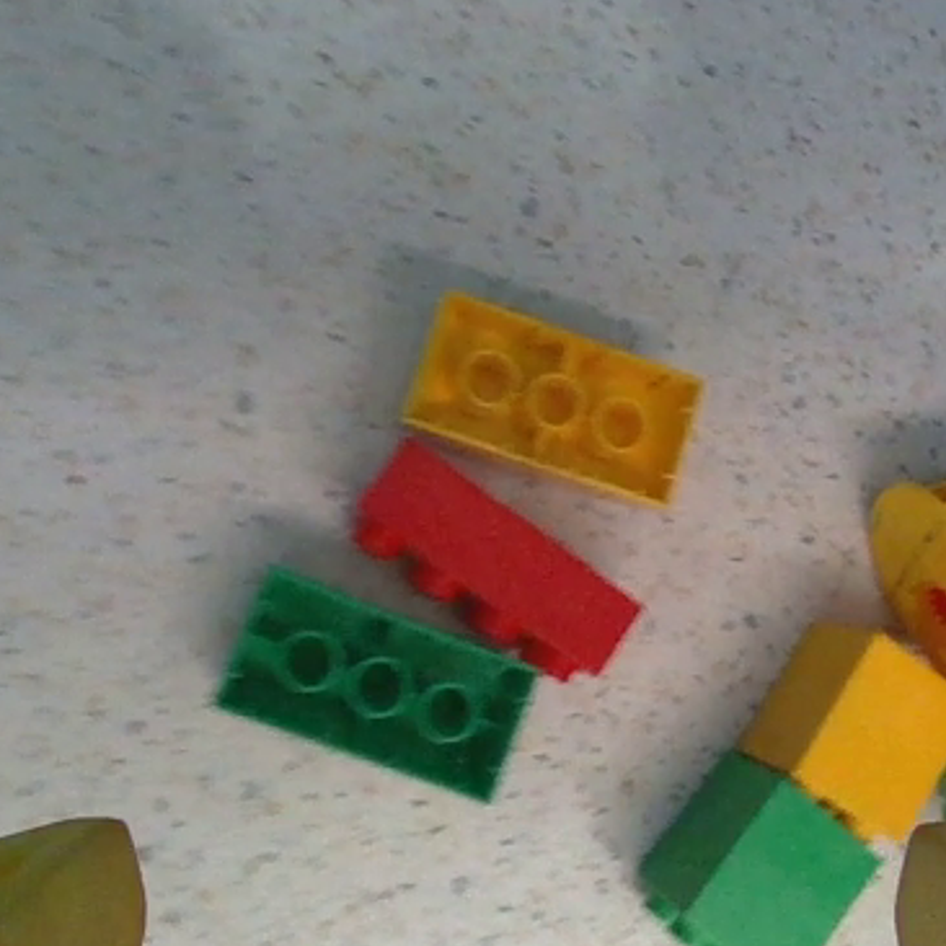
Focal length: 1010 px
Tell me how much farther the gripper must advance to line up with the red brick at (494, 557).
(A) 11.8 centimeters (B) 17.2 centimeters
A
How much more forward travel do the fingers need to be level with the green brick at (376, 683)?
(A) 11.1 centimeters (B) 47.5 centimeters (C) 18.1 centimeters (D) 29.3 centimeters
A
I need the approach-axis distance from the fingertips to the yellow brick at (554, 399).
(A) 26.6 centimeters (B) 82.2 centimeters (C) 15.1 centimeters (D) 46.7 centimeters
C
Lateral offset, tool tip to the red brick at (494, 557)?
Left 0.5 centimeters.
The yellow brick at (554, 399), left or right of the fingertips, and how much?
Right 0.8 centimeters.
How far does the green brick at (376, 683) sit to either side of the jaws?
(A) left 3.1 centimeters (B) right 3.1 centimeters
A
